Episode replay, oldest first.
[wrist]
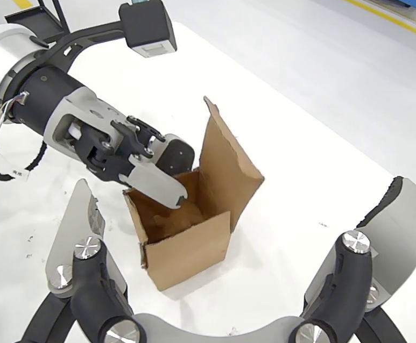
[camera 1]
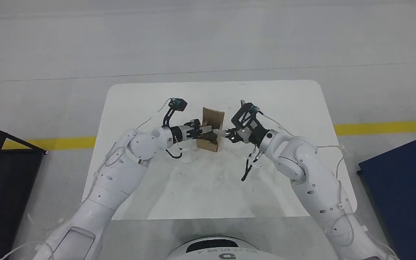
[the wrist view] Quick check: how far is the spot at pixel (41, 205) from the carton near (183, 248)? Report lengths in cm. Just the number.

21.4

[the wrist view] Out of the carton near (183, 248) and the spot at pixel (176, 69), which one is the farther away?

spot at pixel (176, 69)

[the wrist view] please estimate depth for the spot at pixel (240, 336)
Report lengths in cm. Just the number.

6.0

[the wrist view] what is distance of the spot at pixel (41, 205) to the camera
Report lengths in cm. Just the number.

33.6

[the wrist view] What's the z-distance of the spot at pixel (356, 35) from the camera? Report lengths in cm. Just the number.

174.9

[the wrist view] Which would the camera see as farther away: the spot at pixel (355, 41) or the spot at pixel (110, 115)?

spot at pixel (355, 41)

